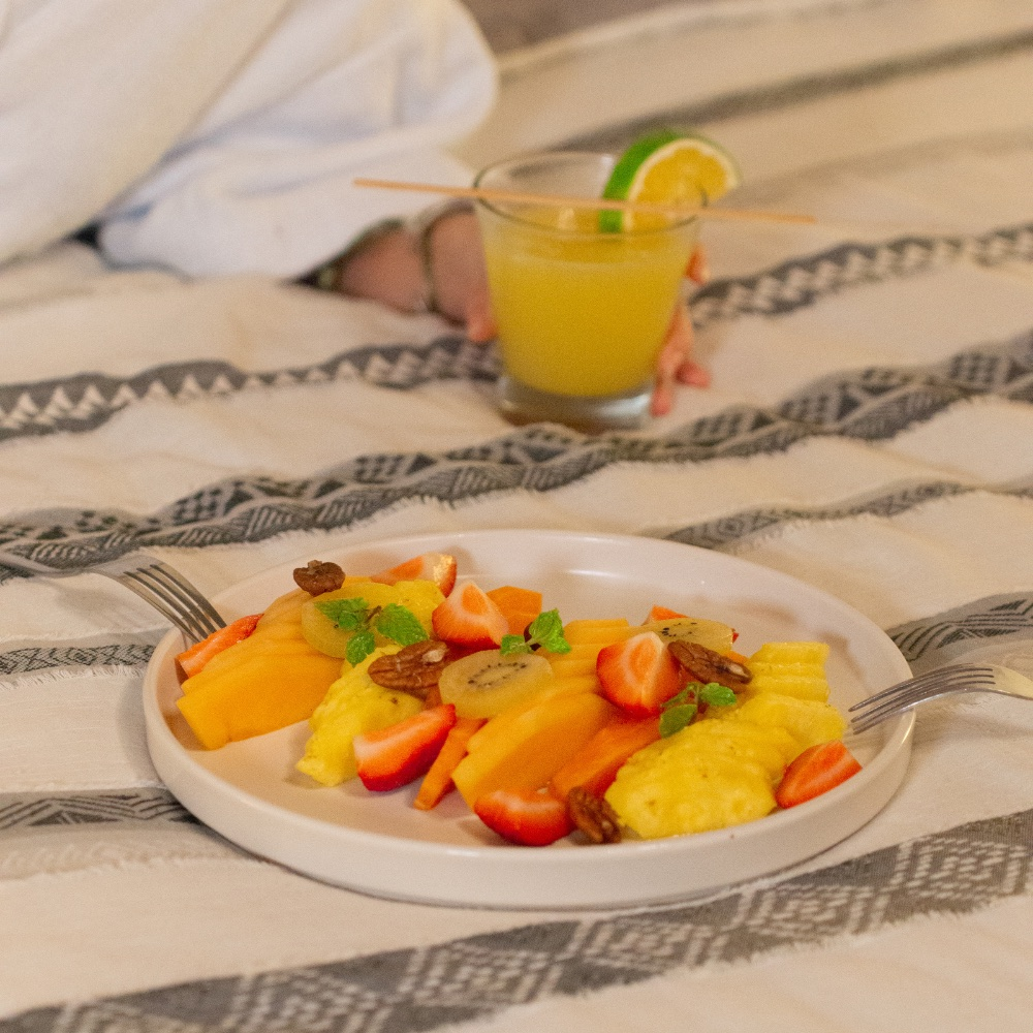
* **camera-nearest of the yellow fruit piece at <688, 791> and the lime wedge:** the yellow fruit piece
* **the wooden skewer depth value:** 859 mm
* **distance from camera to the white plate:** 626 mm
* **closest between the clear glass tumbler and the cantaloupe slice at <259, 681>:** the cantaloupe slice
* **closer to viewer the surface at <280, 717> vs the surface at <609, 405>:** the surface at <280, 717>
